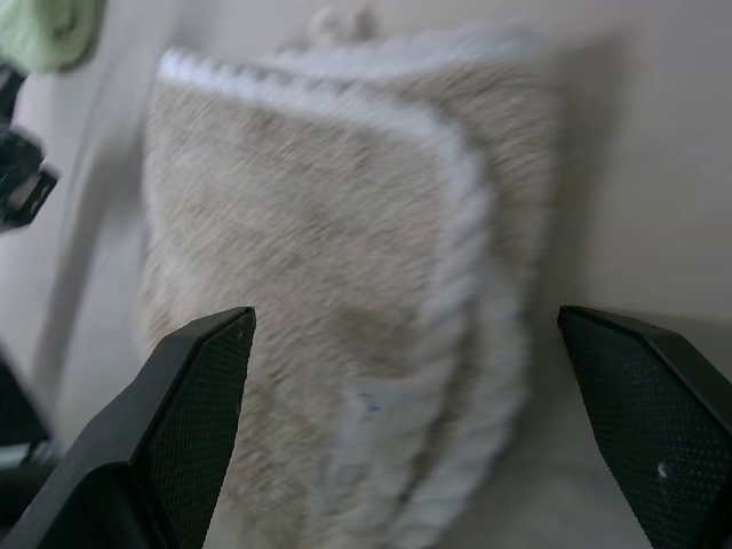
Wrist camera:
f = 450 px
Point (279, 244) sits 12.2 cm from the camera.
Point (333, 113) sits 11.4 cm from the camera.
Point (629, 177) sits 8.6 cm from the camera.
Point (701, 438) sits 6.0 cm from the camera.
